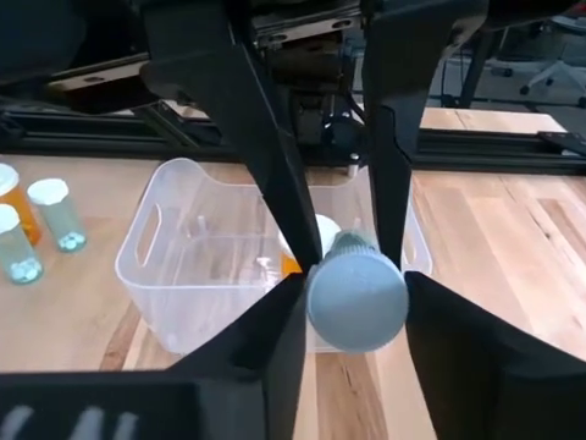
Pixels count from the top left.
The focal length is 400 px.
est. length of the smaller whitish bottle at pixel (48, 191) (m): 0.064
